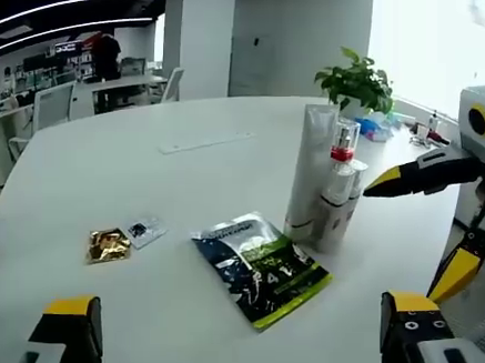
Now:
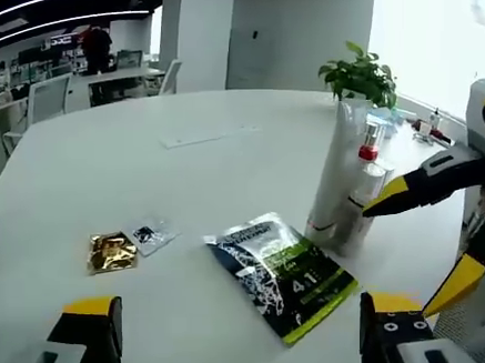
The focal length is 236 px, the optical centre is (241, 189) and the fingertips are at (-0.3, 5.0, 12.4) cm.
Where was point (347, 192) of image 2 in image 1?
[320, 191]
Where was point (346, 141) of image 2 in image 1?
[315, 144]
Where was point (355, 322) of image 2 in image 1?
[331, 314]
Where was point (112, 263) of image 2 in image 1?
[108, 254]
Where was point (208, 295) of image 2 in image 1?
[190, 284]
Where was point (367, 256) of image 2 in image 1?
[346, 253]
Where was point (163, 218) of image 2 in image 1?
[155, 216]
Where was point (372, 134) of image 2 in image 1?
[345, 137]
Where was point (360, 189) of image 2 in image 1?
[331, 188]
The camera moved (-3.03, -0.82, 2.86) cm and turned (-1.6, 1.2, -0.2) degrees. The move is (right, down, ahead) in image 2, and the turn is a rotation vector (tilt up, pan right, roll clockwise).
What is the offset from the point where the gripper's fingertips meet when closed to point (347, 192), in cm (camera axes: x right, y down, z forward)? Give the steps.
In image 1: (320, 191)
Lens distortion: too large to triangulate
Depth by eye ≈ 24.5 cm
Right of the camera ≈ 11.9 cm
Down from the camera ≈ 0.4 cm
From the fingertips = (right, down, depth) - fingertips = (11.9, 0.4, 24.5) - (-0.3, 5.0, 12.4) = (12.2, -4.6, 12.1) cm
Between the fingers? no
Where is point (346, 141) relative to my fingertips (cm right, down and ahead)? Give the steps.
In image 1: (315, 144)
Lens distortion: too large to triangulate
Depth by eye ≈ 21.2 cm
Right of the camera ≈ 10.3 cm
Down from the camera ≈ -4.7 cm
From the fingertips = (right, down, depth) - fingertips = (10.3, -4.7, 21.2) - (-0.3, 5.0, 12.4) = (10.6, -9.7, 8.8) cm
Between the fingers? no
